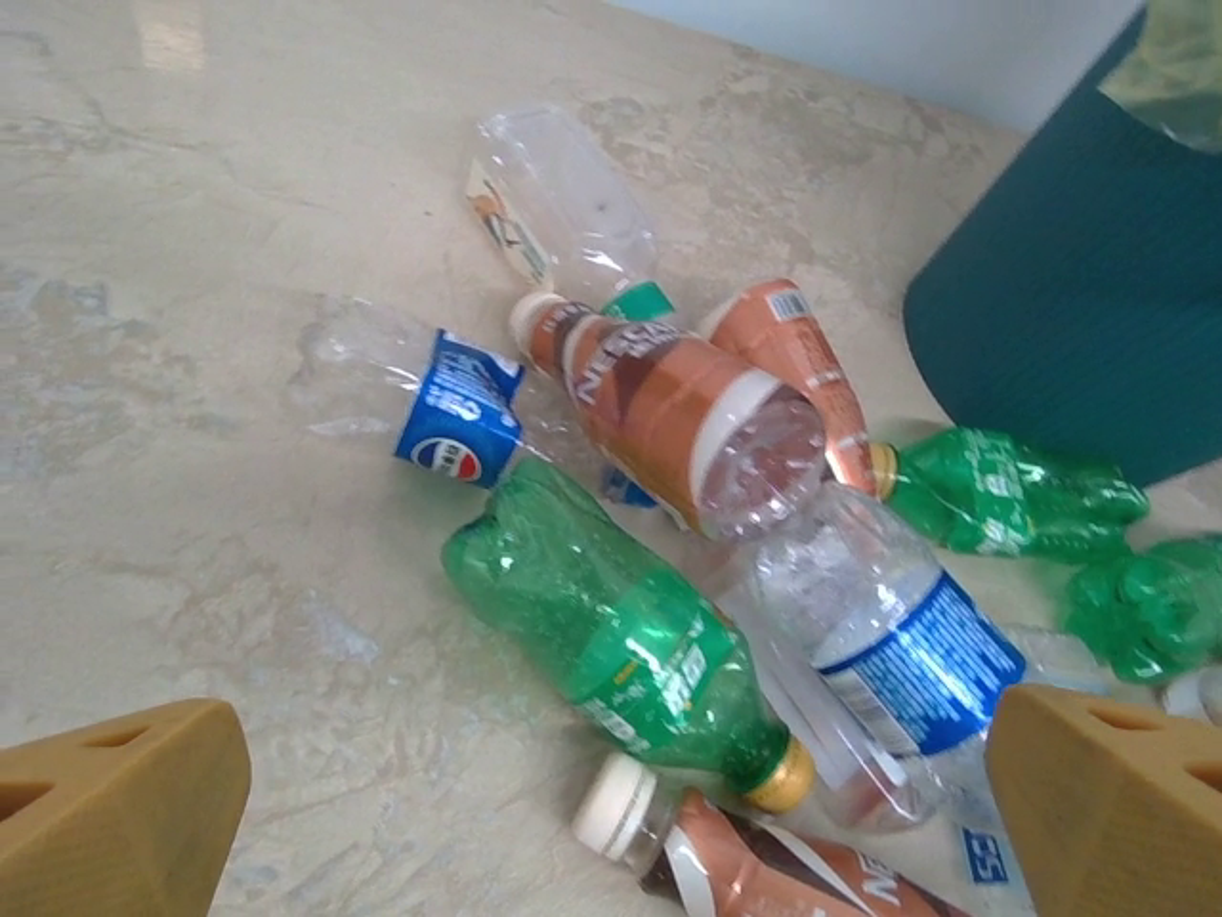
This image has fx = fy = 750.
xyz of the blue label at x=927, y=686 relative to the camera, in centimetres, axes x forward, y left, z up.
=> (23.7, -10.4, -7.5)
